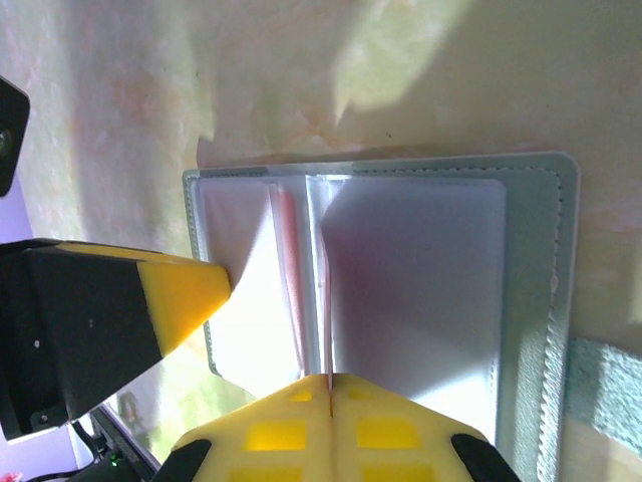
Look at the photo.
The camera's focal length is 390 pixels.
Query: How far does the spot at <283, 71> lie from the point of view of this shot? Measure in centimetres. Round it.
Result: 13cm
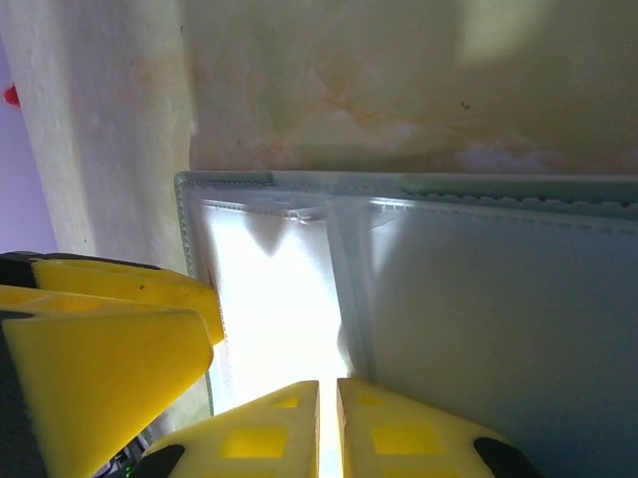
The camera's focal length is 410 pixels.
Query: How far does the spot at <265, 434> lie from the point of view of this shot? Measure in centimetres. Round it.
Result: 7cm
